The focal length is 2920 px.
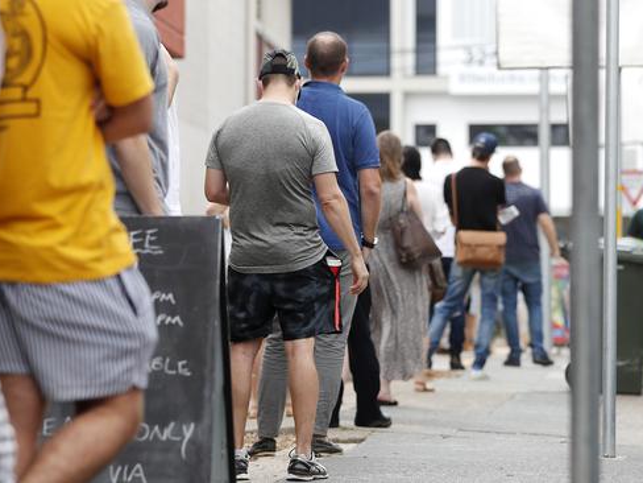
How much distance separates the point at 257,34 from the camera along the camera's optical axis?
35675 mm

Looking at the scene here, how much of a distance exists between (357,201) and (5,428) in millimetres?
8549

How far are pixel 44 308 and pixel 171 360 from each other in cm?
236

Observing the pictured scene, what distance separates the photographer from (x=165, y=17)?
22.9 meters

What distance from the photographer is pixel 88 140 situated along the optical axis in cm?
685

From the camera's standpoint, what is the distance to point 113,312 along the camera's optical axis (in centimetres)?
662

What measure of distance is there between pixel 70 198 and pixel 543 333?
892 inches

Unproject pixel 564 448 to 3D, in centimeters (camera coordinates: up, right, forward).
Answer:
(-103, 122, 1464)

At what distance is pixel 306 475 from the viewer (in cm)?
1192

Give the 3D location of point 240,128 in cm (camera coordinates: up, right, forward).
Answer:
(46, -33, 1193)

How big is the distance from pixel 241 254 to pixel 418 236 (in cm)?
575

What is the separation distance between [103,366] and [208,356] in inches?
93.0

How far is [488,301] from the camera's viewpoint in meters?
24.2

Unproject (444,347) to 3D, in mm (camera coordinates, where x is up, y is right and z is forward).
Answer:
(-1055, 1226, 29047)

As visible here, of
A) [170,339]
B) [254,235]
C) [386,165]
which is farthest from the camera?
[386,165]

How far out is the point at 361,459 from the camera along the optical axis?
13281mm

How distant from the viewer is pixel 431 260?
1773cm

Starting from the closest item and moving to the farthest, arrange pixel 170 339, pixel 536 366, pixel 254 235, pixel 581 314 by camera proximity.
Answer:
pixel 581 314
pixel 170 339
pixel 254 235
pixel 536 366

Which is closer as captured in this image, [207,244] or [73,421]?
[73,421]

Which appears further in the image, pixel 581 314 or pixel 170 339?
pixel 170 339

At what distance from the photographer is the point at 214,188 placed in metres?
12.2

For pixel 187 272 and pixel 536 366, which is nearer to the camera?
pixel 187 272

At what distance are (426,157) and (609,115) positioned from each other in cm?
6350
